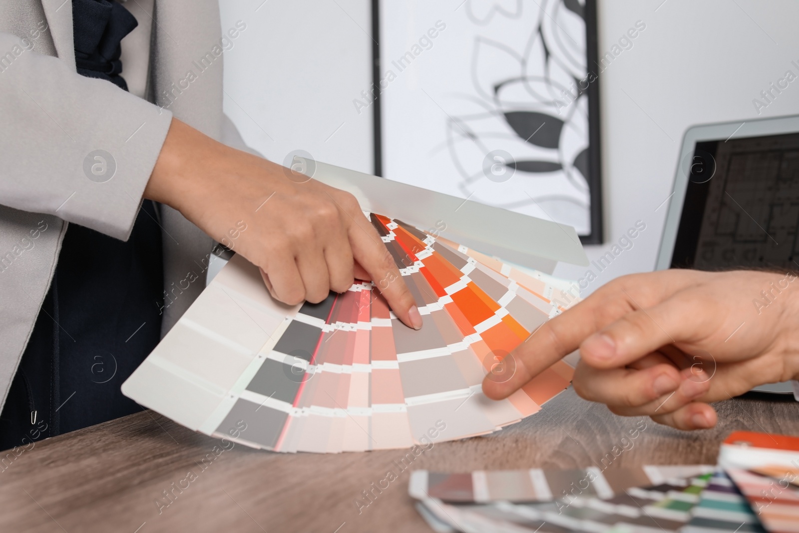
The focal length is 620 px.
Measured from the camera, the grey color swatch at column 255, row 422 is 0.45 meters away.
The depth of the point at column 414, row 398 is 0.49 meters.
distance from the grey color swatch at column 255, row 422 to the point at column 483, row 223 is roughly 0.30 meters
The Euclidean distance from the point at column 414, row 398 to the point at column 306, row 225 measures 0.17 meters.
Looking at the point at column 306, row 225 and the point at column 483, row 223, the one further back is the point at column 483, row 223.
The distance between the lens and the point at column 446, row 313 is 0.56 meters.
